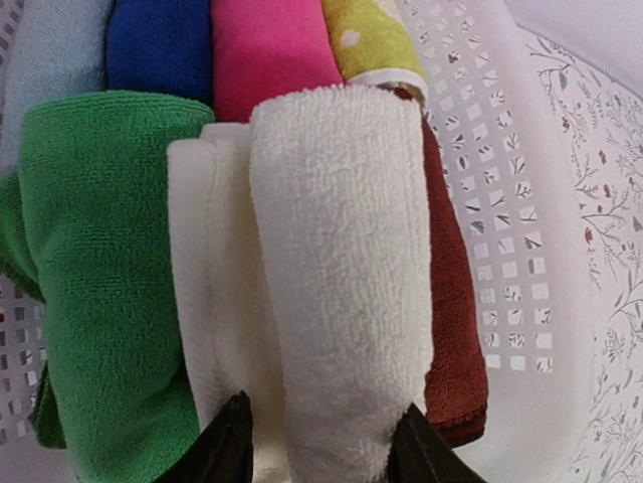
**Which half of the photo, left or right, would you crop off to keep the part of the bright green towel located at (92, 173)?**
right

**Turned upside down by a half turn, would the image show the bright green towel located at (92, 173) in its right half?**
yes

